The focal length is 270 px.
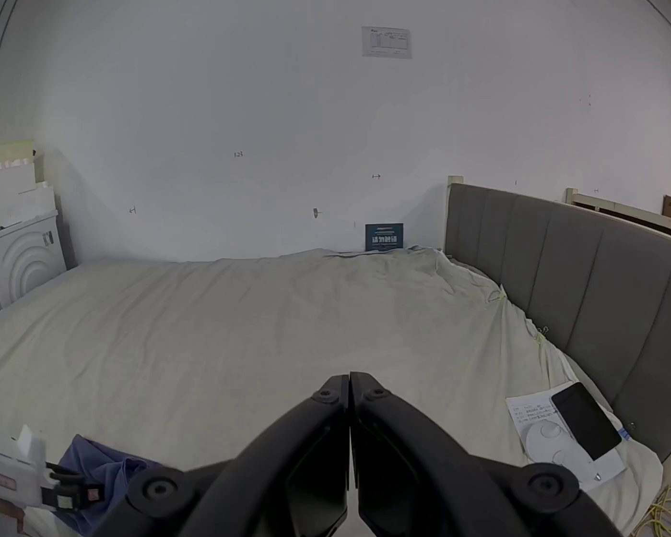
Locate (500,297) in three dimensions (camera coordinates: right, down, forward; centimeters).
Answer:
(44.6, 8.2, 65.1)

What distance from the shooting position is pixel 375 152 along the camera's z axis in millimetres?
1113

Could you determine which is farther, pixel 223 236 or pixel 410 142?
pixel 223 236

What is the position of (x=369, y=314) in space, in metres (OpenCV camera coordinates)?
(0.083, 0.116, 0.673)

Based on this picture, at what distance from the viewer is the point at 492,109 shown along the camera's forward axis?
3.365 feet

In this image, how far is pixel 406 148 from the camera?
110.5 centimetres

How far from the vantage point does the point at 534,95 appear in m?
0.978

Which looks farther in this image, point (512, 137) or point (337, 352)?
point (512, 137)

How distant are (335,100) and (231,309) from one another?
93.3 cm

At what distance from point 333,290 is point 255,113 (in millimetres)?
846

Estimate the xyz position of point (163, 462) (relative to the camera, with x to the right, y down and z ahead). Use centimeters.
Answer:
(-26.7, 29.7, 29.6)

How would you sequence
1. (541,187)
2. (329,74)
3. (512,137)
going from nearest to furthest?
(329,74) < (512,137) < (541,187)

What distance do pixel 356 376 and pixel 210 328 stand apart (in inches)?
24.96

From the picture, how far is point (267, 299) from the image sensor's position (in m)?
0.789

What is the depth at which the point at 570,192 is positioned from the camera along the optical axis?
1133 millimetres

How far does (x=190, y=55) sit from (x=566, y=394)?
174.7 cm

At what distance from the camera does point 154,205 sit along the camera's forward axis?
1.164 m

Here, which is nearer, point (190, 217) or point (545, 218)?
point (545, 218)

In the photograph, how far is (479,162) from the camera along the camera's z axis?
1.123 meters

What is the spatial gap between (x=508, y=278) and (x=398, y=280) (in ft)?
1.111

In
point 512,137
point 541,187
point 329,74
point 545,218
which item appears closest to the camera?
point 545,218

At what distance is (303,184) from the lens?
1158mm

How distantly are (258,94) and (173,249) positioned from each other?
855 millimetres
